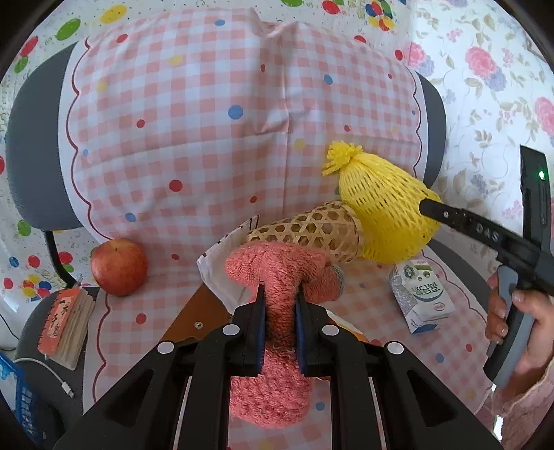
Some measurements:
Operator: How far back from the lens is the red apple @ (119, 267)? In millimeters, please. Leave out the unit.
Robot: 201
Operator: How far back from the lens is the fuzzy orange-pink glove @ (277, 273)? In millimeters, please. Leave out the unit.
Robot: 108
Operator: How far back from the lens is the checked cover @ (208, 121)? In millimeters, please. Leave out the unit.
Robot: 182
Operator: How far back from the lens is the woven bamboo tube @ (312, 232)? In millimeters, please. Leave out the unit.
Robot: 235
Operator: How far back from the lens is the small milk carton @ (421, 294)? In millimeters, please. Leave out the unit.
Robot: 230
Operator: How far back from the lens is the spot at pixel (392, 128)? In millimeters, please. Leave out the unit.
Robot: 279
